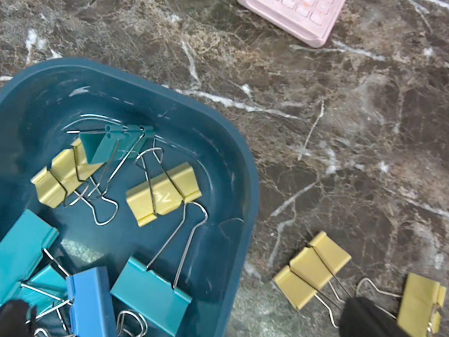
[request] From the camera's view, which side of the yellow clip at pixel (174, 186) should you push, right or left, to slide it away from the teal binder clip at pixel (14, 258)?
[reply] left
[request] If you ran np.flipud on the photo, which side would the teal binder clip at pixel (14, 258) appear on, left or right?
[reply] left
